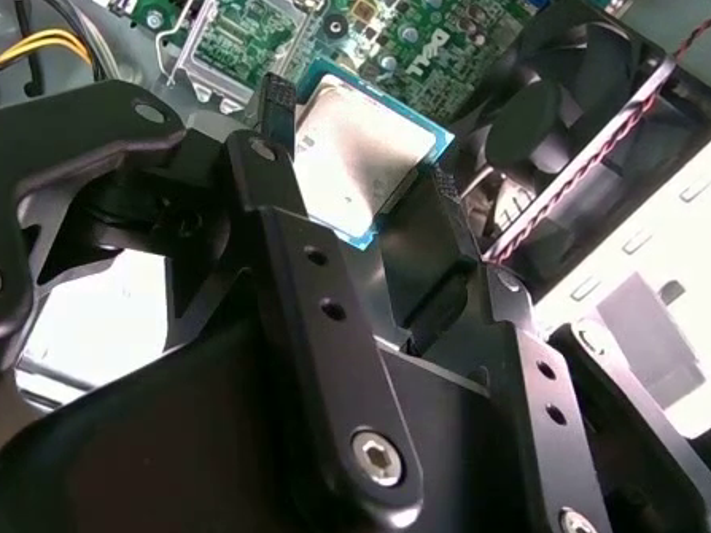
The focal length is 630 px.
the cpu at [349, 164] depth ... 15.9 cm
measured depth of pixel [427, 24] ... 31.0 cm
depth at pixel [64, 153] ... 8.9 cm
